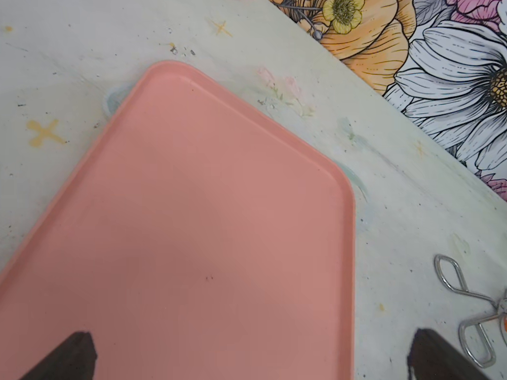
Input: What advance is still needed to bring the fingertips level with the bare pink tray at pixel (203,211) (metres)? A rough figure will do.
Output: 0.15 m along the approach axis.
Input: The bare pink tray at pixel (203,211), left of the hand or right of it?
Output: Hmm, left.
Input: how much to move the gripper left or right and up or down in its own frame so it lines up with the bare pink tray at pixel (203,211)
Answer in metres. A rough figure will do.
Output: Go 0.04 m left and 0.05 m down.
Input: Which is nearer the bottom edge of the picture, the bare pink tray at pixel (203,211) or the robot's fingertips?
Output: The robot's fingertips are nearer the bottom of the picture than the bare pink tray at pixel (203,211).
